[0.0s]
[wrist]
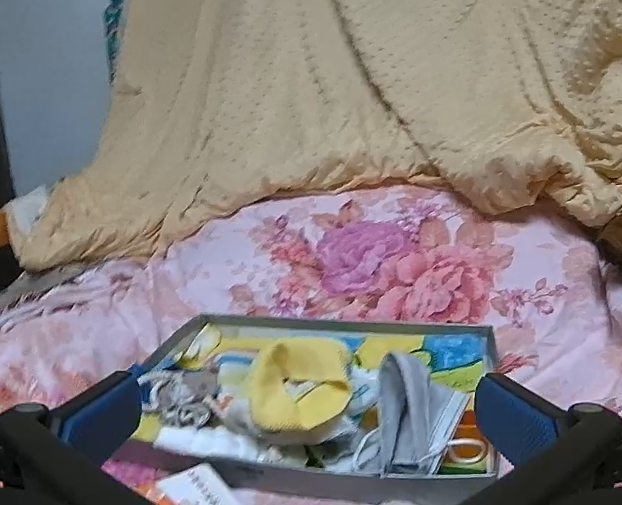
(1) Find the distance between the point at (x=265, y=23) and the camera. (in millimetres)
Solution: 931 mm
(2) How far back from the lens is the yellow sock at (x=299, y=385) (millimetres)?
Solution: 399 mm
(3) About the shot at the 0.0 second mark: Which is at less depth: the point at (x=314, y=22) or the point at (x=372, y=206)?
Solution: The point at (x=372, y=206)
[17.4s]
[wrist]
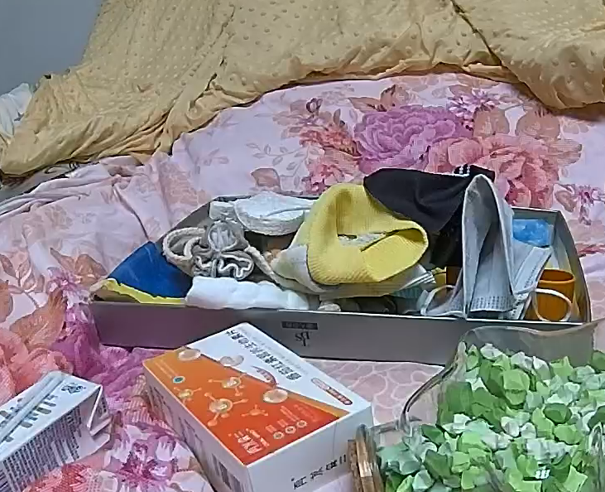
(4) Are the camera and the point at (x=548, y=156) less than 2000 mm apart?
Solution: Yes
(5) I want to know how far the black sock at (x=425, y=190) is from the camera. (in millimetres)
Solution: 403 mm
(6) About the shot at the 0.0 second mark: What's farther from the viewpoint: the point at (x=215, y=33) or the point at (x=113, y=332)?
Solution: The point at (x=215, y=33)
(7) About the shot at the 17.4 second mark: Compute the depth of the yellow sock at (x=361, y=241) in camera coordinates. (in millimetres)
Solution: 411 mm
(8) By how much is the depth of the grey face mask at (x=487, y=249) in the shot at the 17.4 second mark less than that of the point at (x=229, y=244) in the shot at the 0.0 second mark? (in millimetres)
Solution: 388 mm
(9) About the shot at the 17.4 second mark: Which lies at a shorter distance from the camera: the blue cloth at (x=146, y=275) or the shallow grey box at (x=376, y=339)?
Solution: The shallow grey box
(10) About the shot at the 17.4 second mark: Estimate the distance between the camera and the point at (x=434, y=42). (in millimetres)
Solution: 771 mm
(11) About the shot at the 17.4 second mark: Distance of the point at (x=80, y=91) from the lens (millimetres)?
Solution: 922 mm
